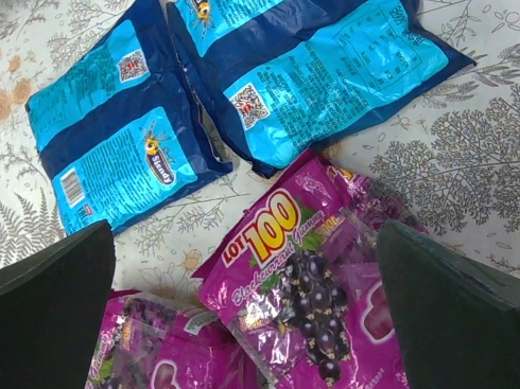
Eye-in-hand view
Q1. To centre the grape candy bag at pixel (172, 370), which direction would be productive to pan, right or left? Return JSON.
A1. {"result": "left"}

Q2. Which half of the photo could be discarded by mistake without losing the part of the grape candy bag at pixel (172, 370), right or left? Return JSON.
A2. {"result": "right"}

